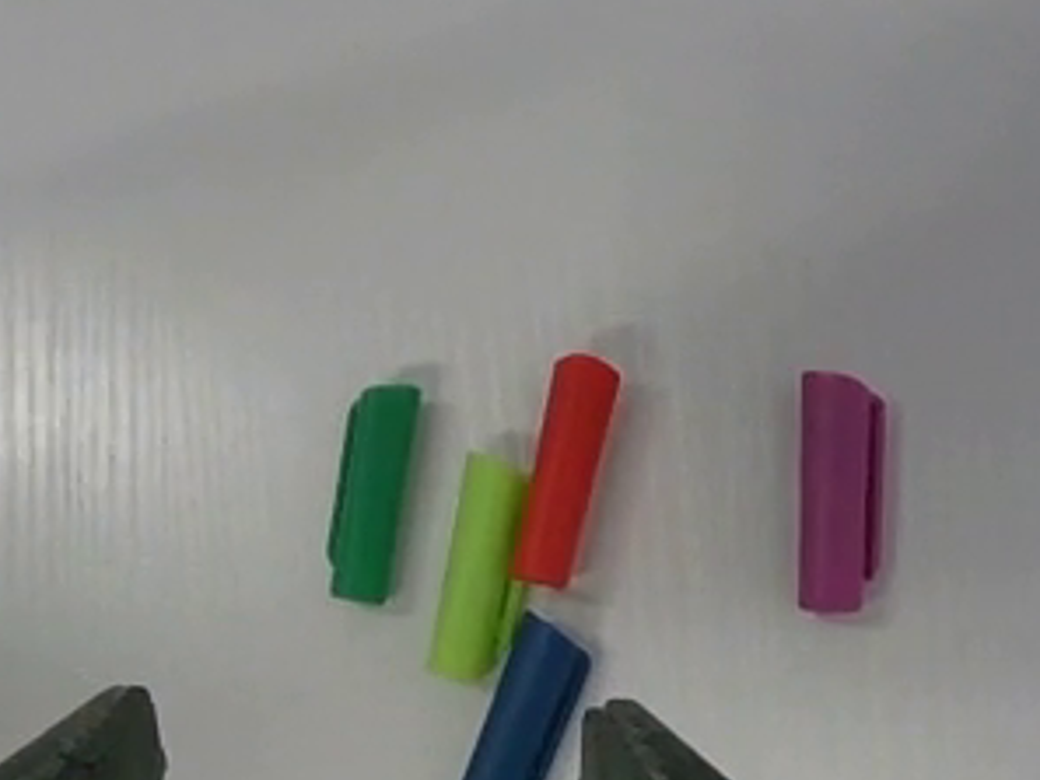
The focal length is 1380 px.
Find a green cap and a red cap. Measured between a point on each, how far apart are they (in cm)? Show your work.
Green cap: at (383, 417), depth ≈ 25.9 cm
Red cap: at (586, 383), depth ≈ 24.7 cm
Difference in the image plane ≈ 3.7 cm
Depth difference = 25.9 - 24.7 = 1.2 cm
Total distance = sqrt(difference in the image plane^2 + depth difference^2) = sqrt(3.7^2 + 1.2^2) = 3.9 cm
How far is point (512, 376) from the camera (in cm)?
26.2
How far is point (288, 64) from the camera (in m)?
0.281
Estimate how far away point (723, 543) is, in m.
0.249
